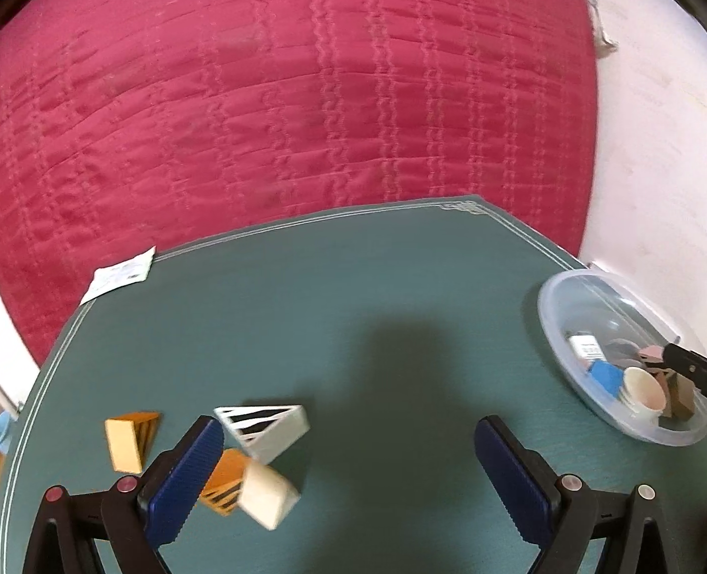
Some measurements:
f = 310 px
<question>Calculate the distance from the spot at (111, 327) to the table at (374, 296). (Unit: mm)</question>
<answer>338</answer>
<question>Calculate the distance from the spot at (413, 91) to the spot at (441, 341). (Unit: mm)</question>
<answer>494</answer>
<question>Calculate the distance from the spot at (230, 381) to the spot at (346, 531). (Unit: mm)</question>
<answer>151</answer>
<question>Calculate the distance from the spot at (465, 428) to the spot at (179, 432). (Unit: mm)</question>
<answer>209</answer>
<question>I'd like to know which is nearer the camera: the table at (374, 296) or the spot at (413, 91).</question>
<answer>table at (374, 296)</answer>
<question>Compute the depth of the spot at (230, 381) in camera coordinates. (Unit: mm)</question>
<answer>230</answer>
